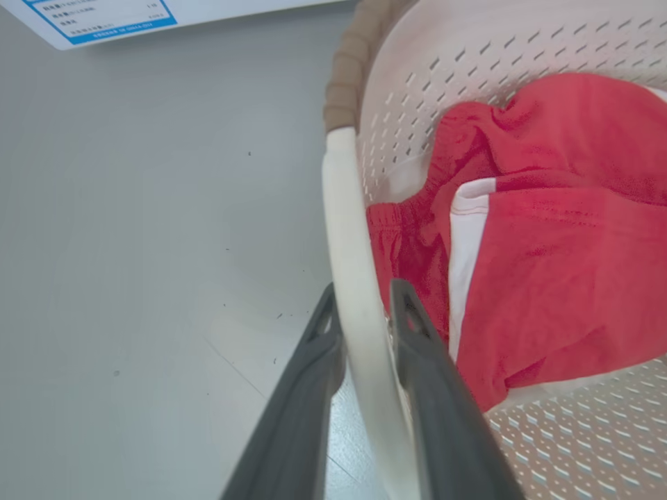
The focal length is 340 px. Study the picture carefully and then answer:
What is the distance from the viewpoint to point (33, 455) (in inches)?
9.83

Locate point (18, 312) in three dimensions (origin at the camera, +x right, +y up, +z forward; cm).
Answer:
(-21.5, -4.3, 25.1)

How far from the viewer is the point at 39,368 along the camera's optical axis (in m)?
0.249

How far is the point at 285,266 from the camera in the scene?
0.240 meters

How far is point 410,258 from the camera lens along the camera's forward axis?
0.656 ft

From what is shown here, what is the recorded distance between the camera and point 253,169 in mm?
242

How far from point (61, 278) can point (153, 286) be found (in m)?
0.063

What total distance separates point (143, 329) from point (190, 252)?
0.199ft

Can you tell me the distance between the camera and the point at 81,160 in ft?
0.820

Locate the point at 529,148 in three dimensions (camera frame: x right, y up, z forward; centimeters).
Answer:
(10.1, 5.2, 16.2)

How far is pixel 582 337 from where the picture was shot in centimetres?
15.8

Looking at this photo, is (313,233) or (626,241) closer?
(626,241)

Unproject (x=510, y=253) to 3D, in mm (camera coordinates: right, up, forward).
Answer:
(89, -2, 161)

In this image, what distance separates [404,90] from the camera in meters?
0.151

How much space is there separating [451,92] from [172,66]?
0.643 feet

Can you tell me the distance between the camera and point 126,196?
0.248 m

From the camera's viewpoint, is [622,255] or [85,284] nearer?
[622,255]

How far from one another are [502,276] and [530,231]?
0.026 m

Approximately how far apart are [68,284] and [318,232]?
174mm

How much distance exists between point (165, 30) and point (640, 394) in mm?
402
